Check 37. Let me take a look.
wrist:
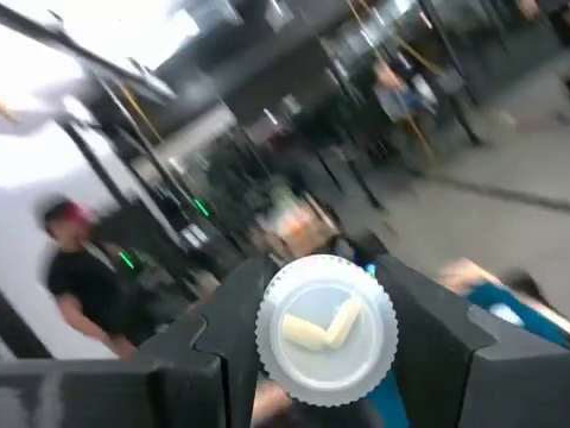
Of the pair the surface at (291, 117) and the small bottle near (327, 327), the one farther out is the surface at (291, 117).
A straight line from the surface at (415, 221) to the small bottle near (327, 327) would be 3.70 meters long.
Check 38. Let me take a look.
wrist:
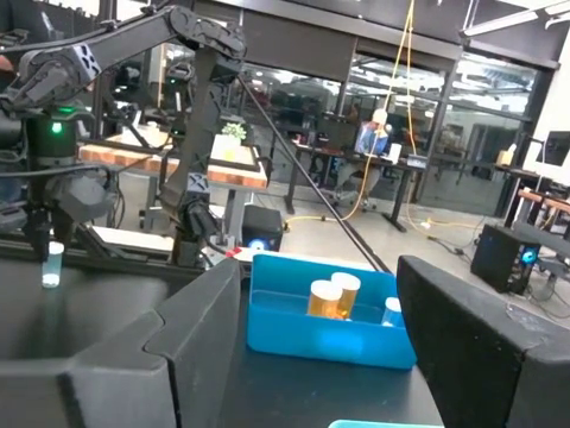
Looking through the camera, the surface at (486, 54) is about 4.79 meters away.
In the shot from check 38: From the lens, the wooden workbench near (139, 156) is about 1.63 meters away.
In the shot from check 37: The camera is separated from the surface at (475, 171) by 3.73 meters.
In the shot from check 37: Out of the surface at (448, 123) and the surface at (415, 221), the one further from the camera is the surface at (448, 123).
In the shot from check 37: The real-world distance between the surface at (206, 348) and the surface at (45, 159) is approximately 3.82 meters.
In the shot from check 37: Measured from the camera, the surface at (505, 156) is 3.64 meters away.
